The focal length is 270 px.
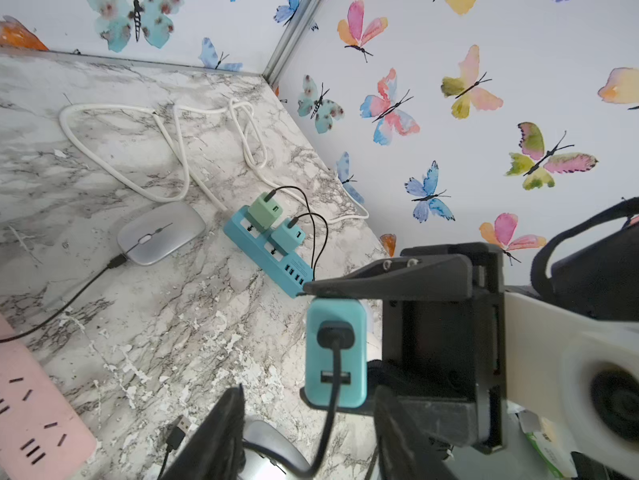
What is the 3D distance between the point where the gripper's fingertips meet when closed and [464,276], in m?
0.086

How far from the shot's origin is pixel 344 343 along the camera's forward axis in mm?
104

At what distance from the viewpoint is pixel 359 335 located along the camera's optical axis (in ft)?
0.358

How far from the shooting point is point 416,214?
0.726 meters

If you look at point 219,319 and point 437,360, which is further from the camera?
point 219,319

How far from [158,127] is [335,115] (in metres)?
0.461

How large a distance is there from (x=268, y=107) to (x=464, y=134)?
1.502 feet

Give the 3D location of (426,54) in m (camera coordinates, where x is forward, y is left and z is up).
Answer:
(0.600, -0.229, 0.373)

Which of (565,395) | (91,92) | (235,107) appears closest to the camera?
(565,395)

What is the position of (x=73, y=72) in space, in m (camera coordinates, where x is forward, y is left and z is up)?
(0.369, 0.353, 0.225)

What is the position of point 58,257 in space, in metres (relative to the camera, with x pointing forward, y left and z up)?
(0.263, 0.271, -0.017)

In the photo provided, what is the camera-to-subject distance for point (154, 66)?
48.3 cm

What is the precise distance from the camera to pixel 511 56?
1.766 ft

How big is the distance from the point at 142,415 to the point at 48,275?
159 mm

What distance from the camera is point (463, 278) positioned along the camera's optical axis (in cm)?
12.7

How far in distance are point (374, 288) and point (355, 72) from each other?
2.252ft

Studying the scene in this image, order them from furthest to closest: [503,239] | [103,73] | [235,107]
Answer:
[503,239], [235,107], [103,73]

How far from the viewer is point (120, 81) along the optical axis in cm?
41.4

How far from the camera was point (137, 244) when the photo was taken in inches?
11.90

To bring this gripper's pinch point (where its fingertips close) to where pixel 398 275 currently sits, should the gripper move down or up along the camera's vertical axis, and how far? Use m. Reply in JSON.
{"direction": "up", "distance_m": 0.036}

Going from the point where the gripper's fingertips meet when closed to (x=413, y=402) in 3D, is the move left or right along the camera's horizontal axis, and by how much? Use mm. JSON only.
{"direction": "right", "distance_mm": 50}

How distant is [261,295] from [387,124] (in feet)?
1.691

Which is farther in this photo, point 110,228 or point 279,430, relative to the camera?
point 279,430

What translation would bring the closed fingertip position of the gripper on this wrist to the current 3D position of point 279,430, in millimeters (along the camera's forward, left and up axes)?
(236, 45, -171)

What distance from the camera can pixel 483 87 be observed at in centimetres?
57.3

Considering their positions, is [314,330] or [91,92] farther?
[91,92]

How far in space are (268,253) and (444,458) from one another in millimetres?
351
